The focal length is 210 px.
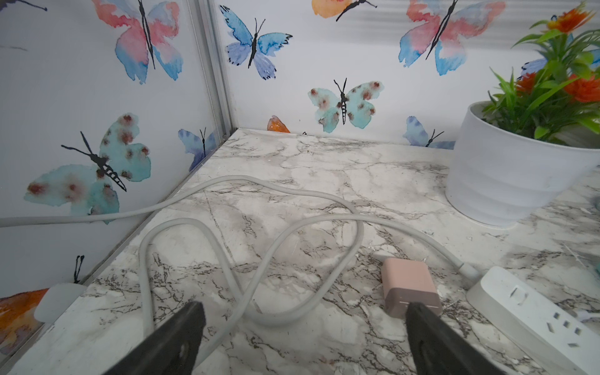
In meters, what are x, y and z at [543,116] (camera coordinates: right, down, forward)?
(0.234, -0.068, 0.204)

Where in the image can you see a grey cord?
(227, 259)

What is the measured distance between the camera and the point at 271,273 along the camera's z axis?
22.4 cm

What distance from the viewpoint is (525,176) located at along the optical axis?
0.21 m

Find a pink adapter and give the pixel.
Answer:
(410,289)

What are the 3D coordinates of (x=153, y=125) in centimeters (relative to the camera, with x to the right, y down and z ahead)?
(-25.7, -10.6, 36.3)

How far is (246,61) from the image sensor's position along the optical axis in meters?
0.44

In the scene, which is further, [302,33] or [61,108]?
[302,33]

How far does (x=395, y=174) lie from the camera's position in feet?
1.18

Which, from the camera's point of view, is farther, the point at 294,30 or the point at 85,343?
the point at 294,30

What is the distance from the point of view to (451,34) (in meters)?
0.35

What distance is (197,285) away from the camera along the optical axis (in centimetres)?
21.1

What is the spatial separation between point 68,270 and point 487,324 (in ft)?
1.47

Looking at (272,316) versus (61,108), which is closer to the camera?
(272,316)

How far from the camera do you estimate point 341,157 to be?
40.0 cm

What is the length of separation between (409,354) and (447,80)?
0.42 meters

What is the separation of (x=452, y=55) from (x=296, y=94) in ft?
0.95

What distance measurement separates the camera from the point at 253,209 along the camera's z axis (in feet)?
0.95

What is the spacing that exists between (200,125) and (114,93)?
0.18 meters
